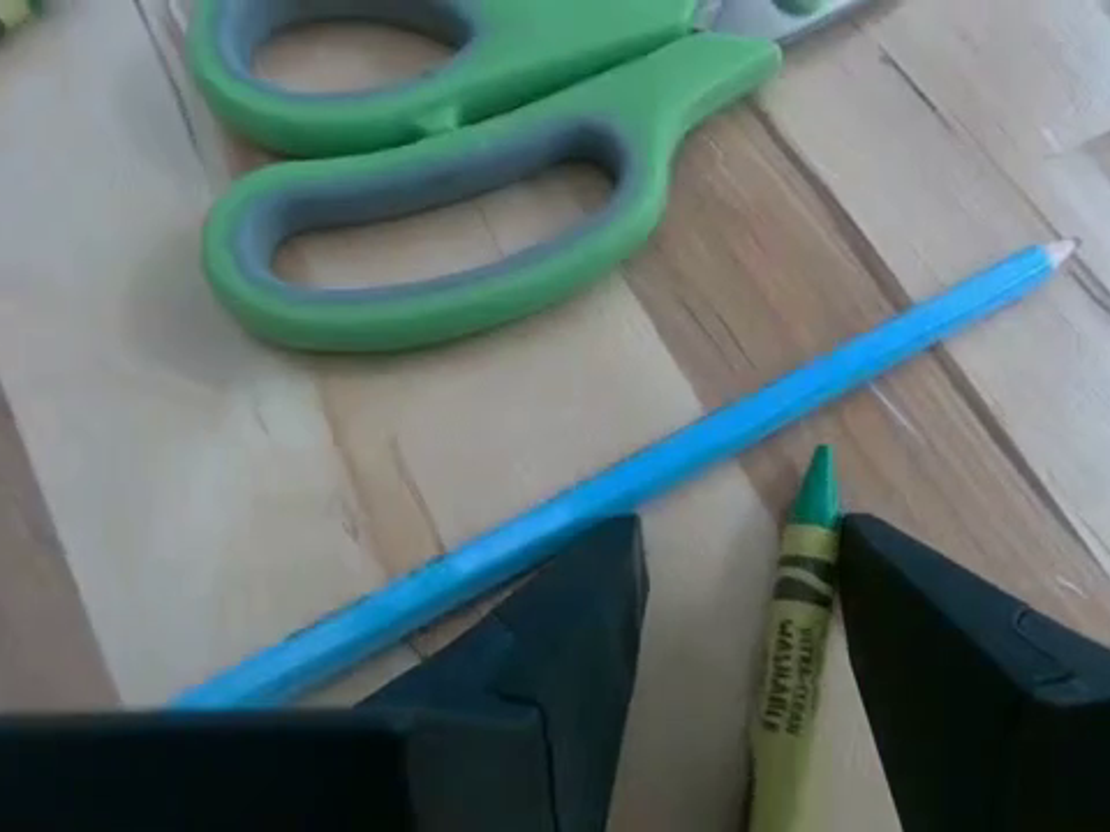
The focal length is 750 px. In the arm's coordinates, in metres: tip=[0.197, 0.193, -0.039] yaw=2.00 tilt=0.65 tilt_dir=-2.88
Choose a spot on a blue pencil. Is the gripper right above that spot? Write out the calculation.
Blue pencil: at (671, 451)
Going straight down, the gripper lands at: (734, 546)
Offset right in the picture ~ -0.011 m
Offset up in the picture ~ 0.009 m
Picture right, in the arm's axes = (cos(yaw), sin(yaw)) = (cos(2.00), sin(2.00)) = (-0.416, 0.909)
Picture up, in the arm's axes = (-sin(yaw), cos(yaw)) = (-0.909, -0.416)
Move = offset right * picture right + offset up * picture up = -0.011 * (-0.416, 0.909) + 0.009 * (-0.909, -0.416) = (-0.004, -0.014) m
New position = tip + move = (0.197, 0.193) + (-0.004, -0.014) = (0.193, 0.179) m
Distance to move = sqrt((-0.004)**2 + (-0.014)**2) = 0.015 m
Lined up (within 0.02 m)? 0.015 < 0.02, so yes
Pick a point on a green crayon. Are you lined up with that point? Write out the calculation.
Green crayon: at (789, 625)
Going straight down, the gripper lands at: (734, 546)
Offset right in the picture ~ 0.003 m
Offset up in the picture ~ -0.012 m
Picture right, in the arm's axes = (cos(yaw), sin(yaw)) = (cos(2.00), sin(2.00)) = (-0.416, 0.909)
Picture up, in the arm's axes = (-sin(yaw), cos(yaw)) = (-0.909, -0.416)
Move = offset right * picture right + offset up * picture up = 0.003 * (-0.416, 0.909) + (-0.012) * (-0.909, -0.416) = (0.010, 0.008) m
New position = tip + move = (0.197, 0.193) + (0.010, 0.008) = (0.207, 0.201) m
Distance to move = sqrt(0.010**2 + 0.008**2) = 0.013 m
Lined up (within 0.02 m)? 0.013 < 0.02, so yes
